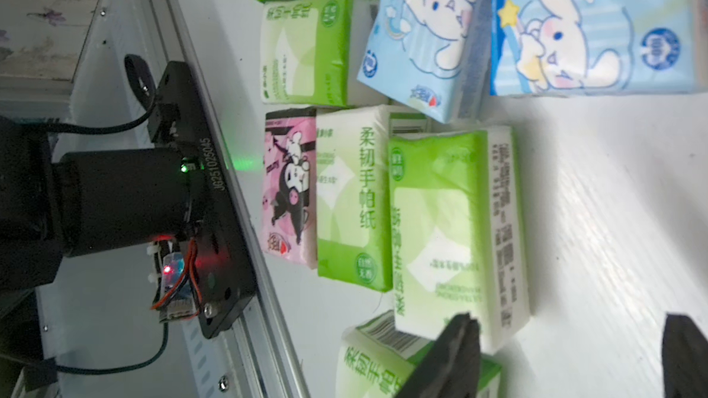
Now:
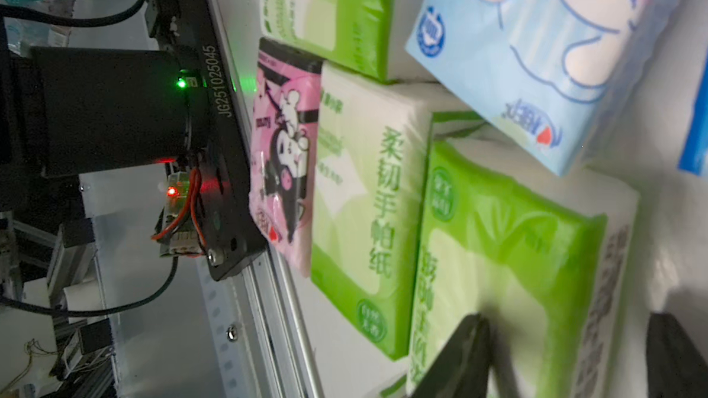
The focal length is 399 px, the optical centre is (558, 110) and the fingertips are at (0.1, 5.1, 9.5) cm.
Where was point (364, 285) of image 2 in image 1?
[358, 242]
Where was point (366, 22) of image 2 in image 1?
[333, 72]
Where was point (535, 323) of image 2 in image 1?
[460, 205]
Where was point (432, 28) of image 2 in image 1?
[370, 61]
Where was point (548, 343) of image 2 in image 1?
[468, 209]
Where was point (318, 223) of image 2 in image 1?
[320, 220]
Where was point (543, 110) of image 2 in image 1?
[429, 87]
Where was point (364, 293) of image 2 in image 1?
[359, 248]
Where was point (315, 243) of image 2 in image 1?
[319, 237]
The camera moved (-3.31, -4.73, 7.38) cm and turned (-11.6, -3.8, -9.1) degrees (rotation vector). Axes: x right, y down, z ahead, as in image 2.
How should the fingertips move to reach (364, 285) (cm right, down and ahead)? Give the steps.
In image 1: (358, 242)
Lens distortion: small
Corrected for the turn = (358, 242) rotated by (11.6, 3.8, 9.1) degrees = (386, 126)
Shift in y = 126 - 285 = -159 px
Pixels from centre = 126 - 110 = 16 px
Depth = (focal length * move down - pixels from centre * move ahead) / shift = (399 * (-4.73) - 16 * 7.38) / (-159) = (-1887.27 - 118.08) / (-159) = -2005.35 / (-159) = 12.6 cm
Right of the camera ~ -6.2 cm
Down from the camera ~ 5.2 cm
From the fingertips = (right, down, depth) - fingertips = (-6.2, 5.2, 12.6) - (0.1, 5.1, 9.5) = (-6.3, 0.1, 3.1) cm
If I closed now, would that point be between the fingertips? no
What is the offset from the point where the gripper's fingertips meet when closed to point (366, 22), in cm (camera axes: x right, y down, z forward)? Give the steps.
In image 1: (333, 72)
Lens distortion: small
Corrected for the turn = (333, 72) rotated by (11.6, 3.8, 9.1) degrees = (372, -43)
Shift in y = -43 - 22 = -65 px
Pixels from centre = -43 - 110 = -153 px
Depth = (focal length * move down - pixels from centre * move ahead) / shift = (399 * (-4.73) - (-153) * 7.38) / (-65) = (-1887.27 - (-1129.14)) / (-65) = -758.13 / (-65) = 11.7 cm
Right of the camera ~ -5.6 cm
Down from the camera ~ -2.4 cm
From the fingertips = (right, down, depth) - fingertips = (-5.6, -2.4, 11.7) - (0.1, 5.1, 9.5) = (-5.7, -7.5, 2.2) cm
If I closed now, would that point be between the fingertips? no
